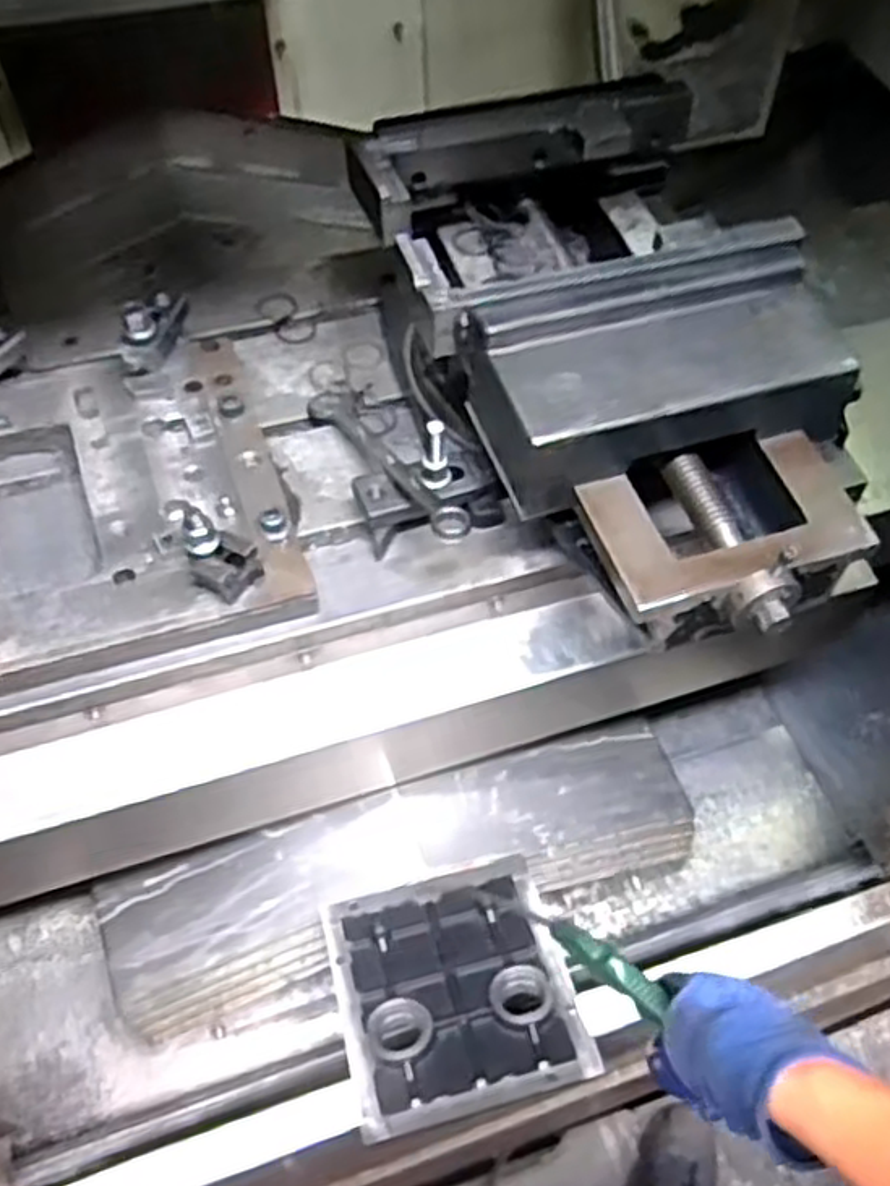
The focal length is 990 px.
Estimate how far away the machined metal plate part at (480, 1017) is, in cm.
91.4
